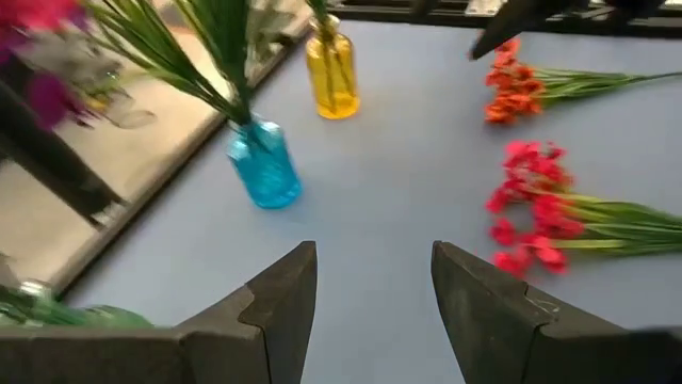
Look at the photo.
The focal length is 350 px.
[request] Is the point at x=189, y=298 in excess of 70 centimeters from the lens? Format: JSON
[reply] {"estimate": false}
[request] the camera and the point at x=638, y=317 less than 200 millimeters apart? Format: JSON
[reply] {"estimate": false}
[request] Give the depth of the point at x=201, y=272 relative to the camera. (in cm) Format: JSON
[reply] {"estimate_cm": 36.6}
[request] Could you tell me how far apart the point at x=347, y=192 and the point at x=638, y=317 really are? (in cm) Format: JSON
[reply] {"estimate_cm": 28.8}
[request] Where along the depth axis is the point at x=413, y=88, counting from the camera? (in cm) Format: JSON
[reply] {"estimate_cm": 51.6}
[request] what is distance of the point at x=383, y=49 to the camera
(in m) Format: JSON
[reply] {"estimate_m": 0.596}
